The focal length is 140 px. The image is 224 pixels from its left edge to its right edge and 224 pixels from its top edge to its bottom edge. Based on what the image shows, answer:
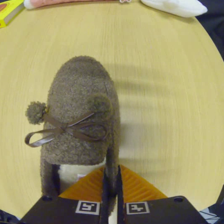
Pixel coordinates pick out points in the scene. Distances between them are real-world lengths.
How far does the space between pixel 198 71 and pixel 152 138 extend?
0.21 meters

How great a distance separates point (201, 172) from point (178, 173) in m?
0.06

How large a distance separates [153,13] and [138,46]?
0.634ft

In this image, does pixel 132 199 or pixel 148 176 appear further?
pixel 148 176

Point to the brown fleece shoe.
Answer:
[81, 122]

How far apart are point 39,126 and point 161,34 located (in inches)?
13.40

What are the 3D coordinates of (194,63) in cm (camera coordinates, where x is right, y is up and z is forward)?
(19.0, 13.0, 25.1)

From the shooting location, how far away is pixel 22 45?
0.20m

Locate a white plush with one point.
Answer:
(173, 0)

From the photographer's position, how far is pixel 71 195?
0.275ft

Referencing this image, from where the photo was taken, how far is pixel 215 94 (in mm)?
240

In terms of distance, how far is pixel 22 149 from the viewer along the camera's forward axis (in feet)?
0.54

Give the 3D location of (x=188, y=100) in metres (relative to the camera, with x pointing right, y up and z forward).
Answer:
(0.144, 0.024, 0.225)

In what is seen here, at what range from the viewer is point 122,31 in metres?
0.24

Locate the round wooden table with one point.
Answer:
(173, 80)

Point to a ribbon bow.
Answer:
(64, 128)

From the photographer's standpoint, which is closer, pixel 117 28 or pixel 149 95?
pixel 149 95

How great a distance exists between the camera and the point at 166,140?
200 millimetres

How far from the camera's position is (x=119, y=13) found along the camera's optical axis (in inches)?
10.26

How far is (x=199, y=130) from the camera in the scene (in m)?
0.21

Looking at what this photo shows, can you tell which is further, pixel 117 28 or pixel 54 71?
pixel 117 28
